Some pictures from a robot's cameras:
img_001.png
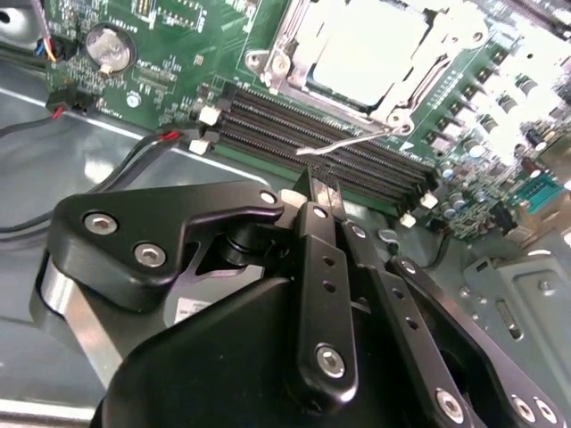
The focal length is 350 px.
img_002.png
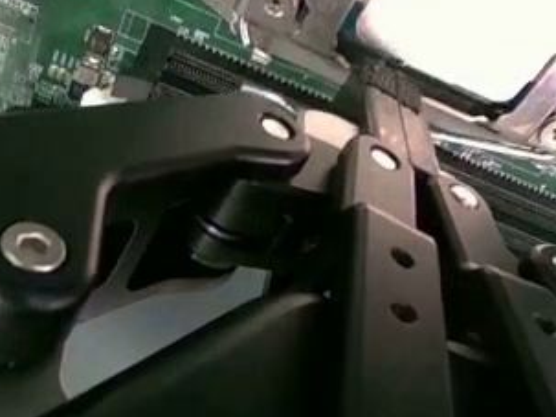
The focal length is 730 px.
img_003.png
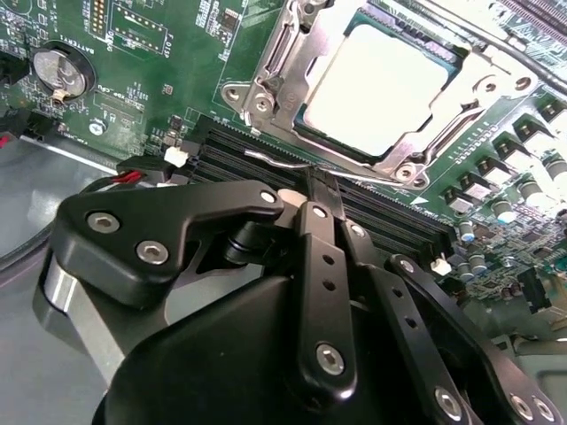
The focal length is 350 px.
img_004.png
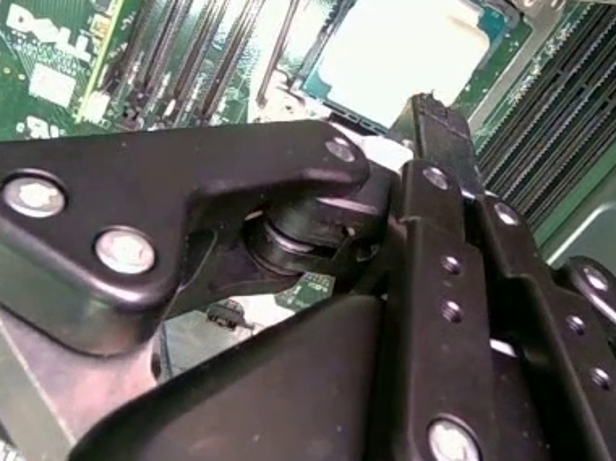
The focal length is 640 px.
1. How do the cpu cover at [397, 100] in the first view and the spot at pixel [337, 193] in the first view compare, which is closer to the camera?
spot at pixel [337, 193] in the first view
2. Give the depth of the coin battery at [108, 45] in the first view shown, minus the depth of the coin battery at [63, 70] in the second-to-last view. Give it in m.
0.03
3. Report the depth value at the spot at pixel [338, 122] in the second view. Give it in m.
0.13
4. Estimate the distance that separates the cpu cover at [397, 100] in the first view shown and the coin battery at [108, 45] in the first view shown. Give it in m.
0.15
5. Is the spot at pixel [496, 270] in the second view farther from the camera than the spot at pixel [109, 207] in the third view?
yes
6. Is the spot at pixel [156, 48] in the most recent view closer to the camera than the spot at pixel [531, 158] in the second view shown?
no
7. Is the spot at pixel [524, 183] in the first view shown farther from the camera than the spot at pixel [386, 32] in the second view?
yes
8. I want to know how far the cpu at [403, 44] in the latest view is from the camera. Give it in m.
0.19
